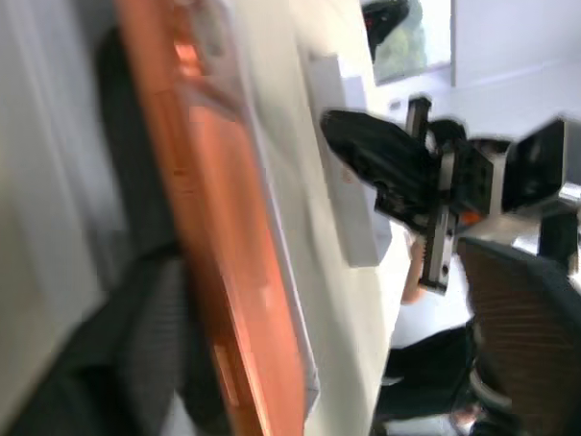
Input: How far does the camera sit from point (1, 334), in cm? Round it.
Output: 8 centimeters
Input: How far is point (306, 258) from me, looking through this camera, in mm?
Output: 243 millimeters
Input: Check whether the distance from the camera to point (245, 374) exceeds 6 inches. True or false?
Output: false
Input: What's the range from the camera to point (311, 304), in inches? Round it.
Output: 9 inches
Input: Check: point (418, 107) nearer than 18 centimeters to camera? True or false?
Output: false
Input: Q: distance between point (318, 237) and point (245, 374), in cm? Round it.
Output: 18 centimeters
